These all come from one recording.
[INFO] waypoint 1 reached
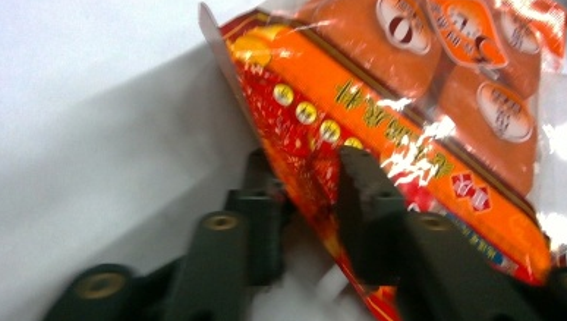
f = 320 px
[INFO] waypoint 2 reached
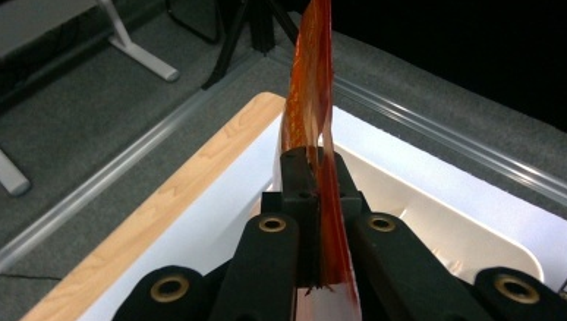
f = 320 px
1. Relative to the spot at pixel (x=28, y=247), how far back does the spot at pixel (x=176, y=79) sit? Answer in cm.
41.8 cm.
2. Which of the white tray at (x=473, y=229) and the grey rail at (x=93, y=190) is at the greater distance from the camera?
The grey rail.
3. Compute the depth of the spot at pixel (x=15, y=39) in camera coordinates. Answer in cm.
126.9 cm.
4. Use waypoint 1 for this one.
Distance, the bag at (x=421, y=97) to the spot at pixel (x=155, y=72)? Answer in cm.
12.0 cm.
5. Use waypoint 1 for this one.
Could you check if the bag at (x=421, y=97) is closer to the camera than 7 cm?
No.
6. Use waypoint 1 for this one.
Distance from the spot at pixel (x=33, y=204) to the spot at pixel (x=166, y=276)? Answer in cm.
6.7 cm.
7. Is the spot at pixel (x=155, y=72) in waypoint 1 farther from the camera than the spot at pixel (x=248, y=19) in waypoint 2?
No.
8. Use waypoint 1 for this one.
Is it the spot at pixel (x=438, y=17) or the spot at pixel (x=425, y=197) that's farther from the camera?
The spot at pixel (x=438, y=17).
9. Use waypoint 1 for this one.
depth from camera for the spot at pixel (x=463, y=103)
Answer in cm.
16.3 cm.
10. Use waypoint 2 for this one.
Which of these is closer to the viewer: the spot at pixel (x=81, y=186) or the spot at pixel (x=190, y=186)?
The spot at pixel (x=190, y=186).
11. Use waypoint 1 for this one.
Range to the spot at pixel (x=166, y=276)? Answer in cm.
6.6 cm.
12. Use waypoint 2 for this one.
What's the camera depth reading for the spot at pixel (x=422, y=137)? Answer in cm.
123.7 cm.
